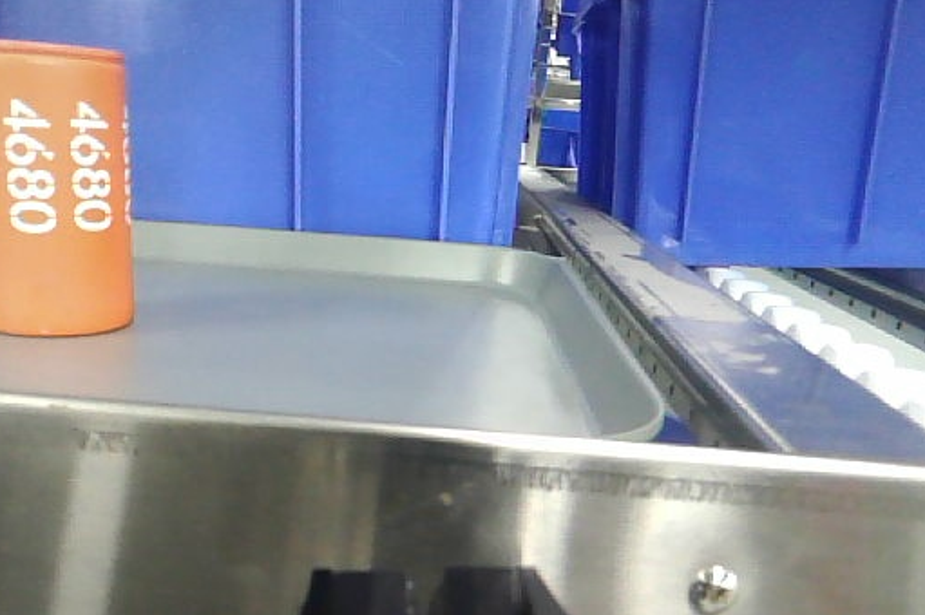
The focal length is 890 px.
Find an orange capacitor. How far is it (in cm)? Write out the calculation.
Pixel: (40, 185)
Edges: (38, 43), (54, 336)
Span in pixels = √((54 − 38)² + (336 − 43)²) = 293 px
Physical span ≈ 8.2 cm
Distance = focal length × physical span / span in pixels = 890 × 8.2 / 293 = 24.9 cm
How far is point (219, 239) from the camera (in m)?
0.405
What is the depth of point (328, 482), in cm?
16.7
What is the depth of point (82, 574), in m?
0.181
